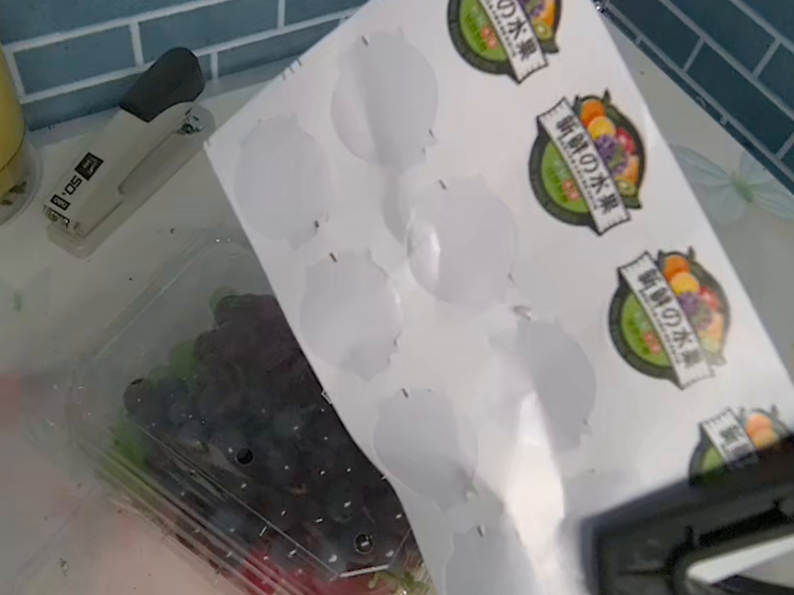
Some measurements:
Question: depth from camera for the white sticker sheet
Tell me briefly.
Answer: 5.4 in.

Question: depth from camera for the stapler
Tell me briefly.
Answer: 17.5 in.

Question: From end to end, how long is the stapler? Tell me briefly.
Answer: 5.8 in end to end.

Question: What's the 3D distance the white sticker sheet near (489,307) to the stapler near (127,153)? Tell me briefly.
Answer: approx 14.5 in

